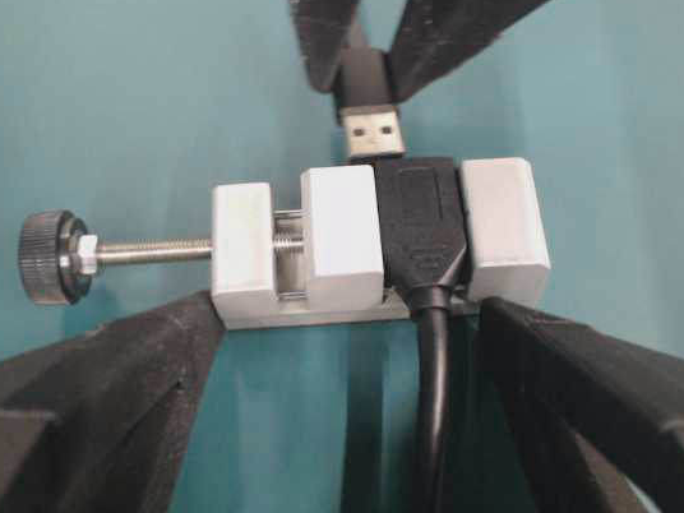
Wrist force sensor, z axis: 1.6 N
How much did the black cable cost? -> I can't tell the cable's price from a photo.
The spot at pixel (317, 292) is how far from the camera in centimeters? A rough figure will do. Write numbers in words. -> Sixteen centimetres
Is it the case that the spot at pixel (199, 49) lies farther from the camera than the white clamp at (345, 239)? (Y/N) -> Y
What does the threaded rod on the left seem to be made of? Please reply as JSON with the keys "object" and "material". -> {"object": "threaded rod", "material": "metal"}
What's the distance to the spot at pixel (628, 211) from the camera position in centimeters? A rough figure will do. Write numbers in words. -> Nineteen centimetres
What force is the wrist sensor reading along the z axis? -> The wrist sensor reads 1.6 N along the z axis.
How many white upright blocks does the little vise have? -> Three blocks
